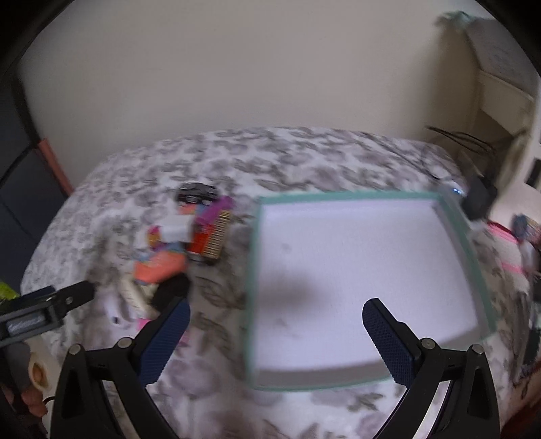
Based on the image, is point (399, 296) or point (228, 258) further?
point (228, 258)

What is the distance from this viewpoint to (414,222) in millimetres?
257

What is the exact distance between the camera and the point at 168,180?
40.7cm

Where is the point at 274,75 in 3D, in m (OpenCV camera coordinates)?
(-0.001, -0.396, 0.392)

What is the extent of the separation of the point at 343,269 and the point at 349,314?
0.054 metres

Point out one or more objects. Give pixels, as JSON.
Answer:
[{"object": "black adapter", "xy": [479, 199]}]

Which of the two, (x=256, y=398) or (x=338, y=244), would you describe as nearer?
(x=256, y=398)

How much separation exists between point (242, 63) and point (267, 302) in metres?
0.534

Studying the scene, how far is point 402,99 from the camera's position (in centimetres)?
35.8

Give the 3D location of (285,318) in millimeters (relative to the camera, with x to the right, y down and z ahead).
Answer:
(12, 84, 205)

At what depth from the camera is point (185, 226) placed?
248 mm

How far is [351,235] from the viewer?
0.846ft

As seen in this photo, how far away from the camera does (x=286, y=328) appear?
0.199 meters

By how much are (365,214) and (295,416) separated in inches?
10.43

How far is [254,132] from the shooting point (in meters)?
0.489

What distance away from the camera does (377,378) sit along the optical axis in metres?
0.147

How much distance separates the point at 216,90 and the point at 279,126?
207mm

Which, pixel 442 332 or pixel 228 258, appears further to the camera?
pixel 228 258
